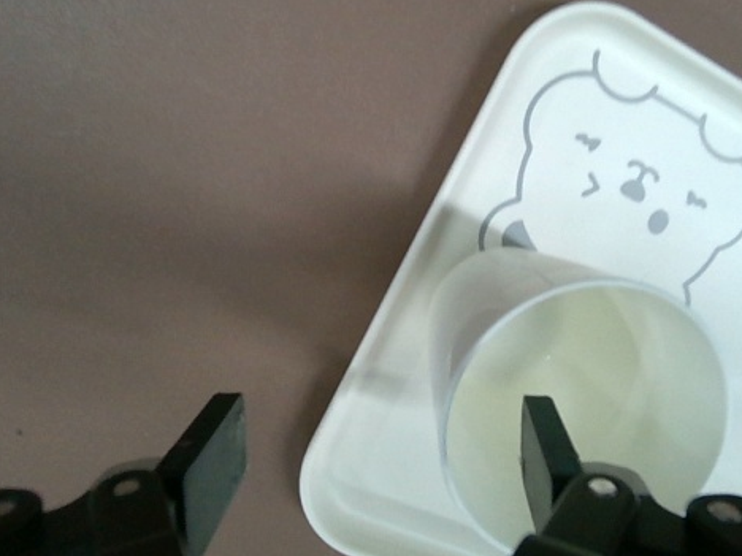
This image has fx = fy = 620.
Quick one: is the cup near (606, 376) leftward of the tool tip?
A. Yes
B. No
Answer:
B
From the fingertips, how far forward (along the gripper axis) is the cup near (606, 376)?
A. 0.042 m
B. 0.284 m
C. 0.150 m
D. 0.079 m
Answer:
A
